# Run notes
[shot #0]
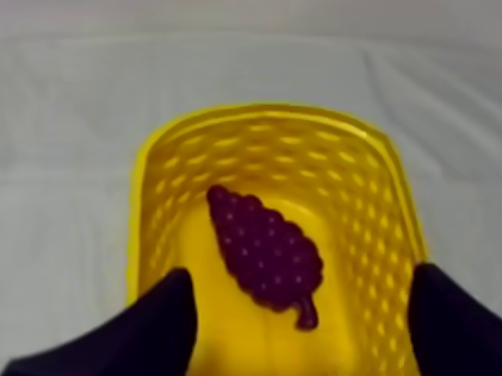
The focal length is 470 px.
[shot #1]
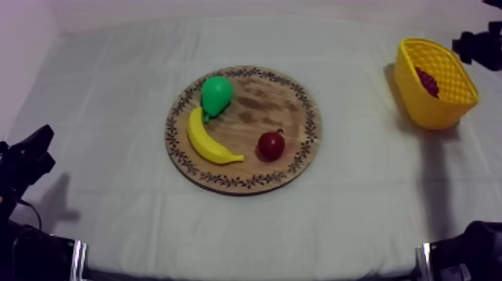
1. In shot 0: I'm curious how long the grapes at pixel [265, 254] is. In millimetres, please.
Around 117 mm.
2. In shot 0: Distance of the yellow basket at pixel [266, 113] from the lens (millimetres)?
Around 328 mm.
